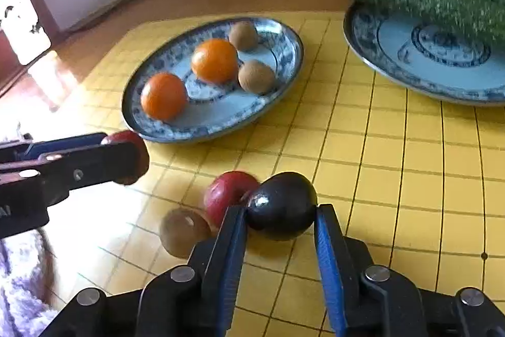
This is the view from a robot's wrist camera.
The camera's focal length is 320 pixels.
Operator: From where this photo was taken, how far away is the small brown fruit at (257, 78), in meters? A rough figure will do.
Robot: 0.20 meters.
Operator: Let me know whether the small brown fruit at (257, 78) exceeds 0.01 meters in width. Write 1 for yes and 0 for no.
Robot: 1
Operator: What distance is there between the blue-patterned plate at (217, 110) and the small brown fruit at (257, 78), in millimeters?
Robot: 36 millimeters.
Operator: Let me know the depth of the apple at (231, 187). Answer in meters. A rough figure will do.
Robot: 0.14 meters.
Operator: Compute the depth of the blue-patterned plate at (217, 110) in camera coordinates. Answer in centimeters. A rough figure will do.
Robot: 21 centimeters.
